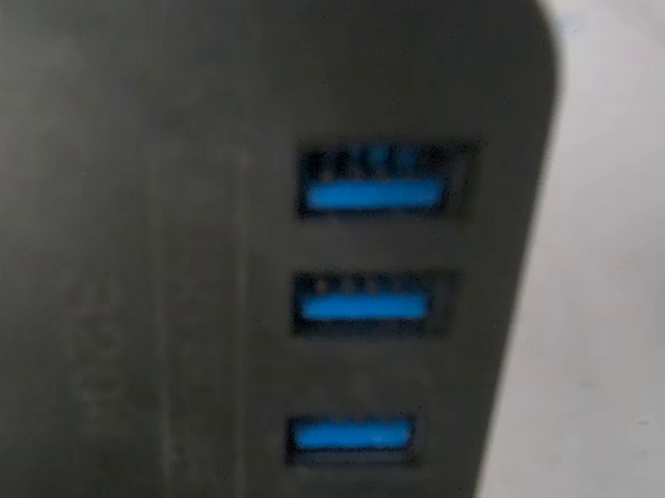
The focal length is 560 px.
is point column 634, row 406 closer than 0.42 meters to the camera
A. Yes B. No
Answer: A
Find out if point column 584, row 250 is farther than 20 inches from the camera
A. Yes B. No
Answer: B
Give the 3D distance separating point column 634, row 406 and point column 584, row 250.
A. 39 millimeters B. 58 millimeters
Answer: B
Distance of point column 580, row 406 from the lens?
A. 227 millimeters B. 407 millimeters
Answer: A
